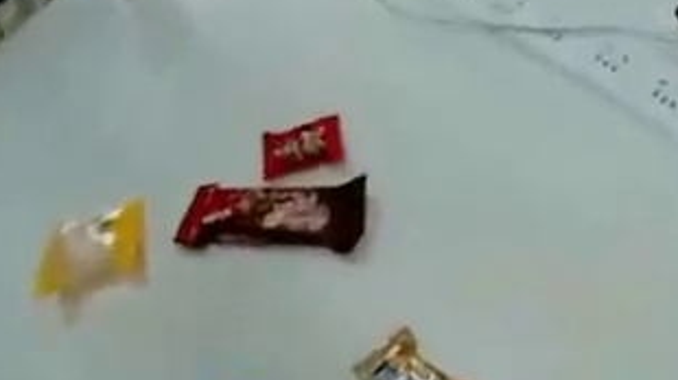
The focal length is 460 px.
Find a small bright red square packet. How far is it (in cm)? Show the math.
Location: (305, 149)
Edge pixels: (264, 157), (342, 137)
Size in the image = sqrt((342 - 264)^2 + (157 - 137)^2) = 81 px
True size ≈ 4.2 cm
Depth = focal length * true size / size in the image = 460 * 4.2 / 81 = 23.9 cm
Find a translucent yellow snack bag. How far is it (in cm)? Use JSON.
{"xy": [92, 250], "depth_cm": 21.0}
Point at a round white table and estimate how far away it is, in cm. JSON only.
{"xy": [591, 243], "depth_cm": 18.9}
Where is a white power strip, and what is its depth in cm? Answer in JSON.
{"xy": [633, 81], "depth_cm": 23.9}
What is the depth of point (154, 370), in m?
0.185
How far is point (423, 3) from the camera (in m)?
0.308
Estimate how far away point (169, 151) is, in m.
0.262
